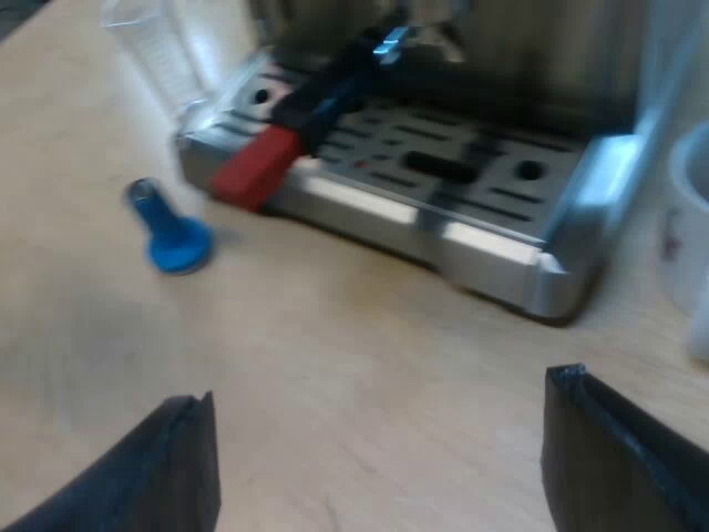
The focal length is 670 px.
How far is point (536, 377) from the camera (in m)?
0.412
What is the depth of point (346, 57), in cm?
37.2
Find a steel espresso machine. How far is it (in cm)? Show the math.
Pixel: (473, 139)
Edges: (253, 22), (644, 168)
Size in pixels = sqrt((644 - 253)^2 + (168 - 22)^2) = 417 px
Actual size ≈ 31.3 cm
Distance from the camera = focal length * actual size / size in pixels = 670 * 31.3 / 417 = 50.3 cm
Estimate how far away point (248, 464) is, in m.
0.415
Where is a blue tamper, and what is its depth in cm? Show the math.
Pixel: (178, 248)
Edges: (127, 200), (202, 264)
Size in pixels = sqrt((202 - 127)^2 + (264 - 200)^2) = 99 px
Actual size ≈ 7.3 cm
Distance from the camera = focal length * actual size / size in pixels = 670 * 7.3 / 99 = 49.4 cm
